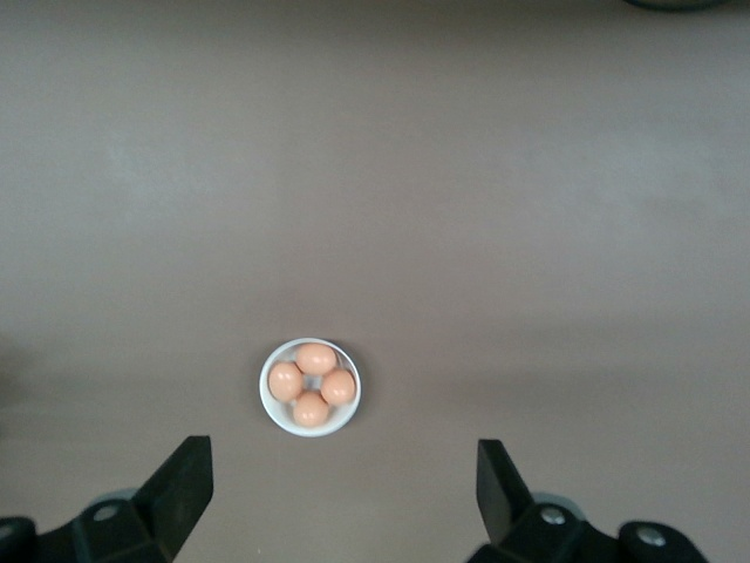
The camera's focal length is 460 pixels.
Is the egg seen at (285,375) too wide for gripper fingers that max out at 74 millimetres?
No.
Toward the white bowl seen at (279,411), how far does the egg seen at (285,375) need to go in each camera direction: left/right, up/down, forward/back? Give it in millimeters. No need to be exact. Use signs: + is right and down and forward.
(-10, 46, 14)
